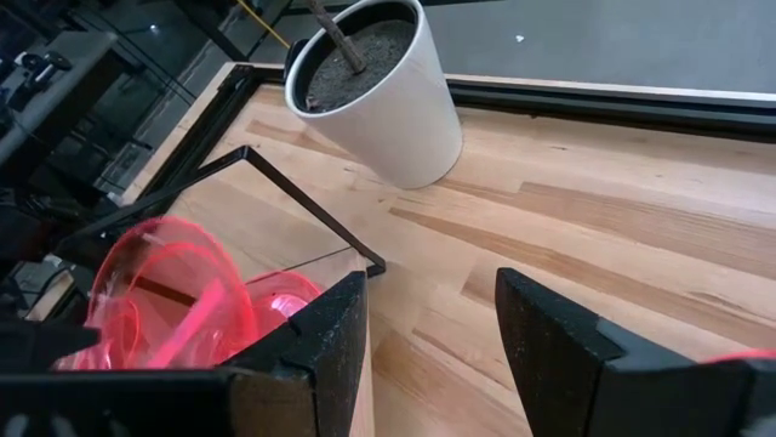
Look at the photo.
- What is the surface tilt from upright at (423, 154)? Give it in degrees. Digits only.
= 7
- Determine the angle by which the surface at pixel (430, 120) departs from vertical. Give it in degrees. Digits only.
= 7
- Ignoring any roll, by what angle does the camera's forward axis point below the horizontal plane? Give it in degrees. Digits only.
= 48
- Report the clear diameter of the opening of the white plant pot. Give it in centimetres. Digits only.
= 12.1
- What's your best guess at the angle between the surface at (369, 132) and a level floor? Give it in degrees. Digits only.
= 80
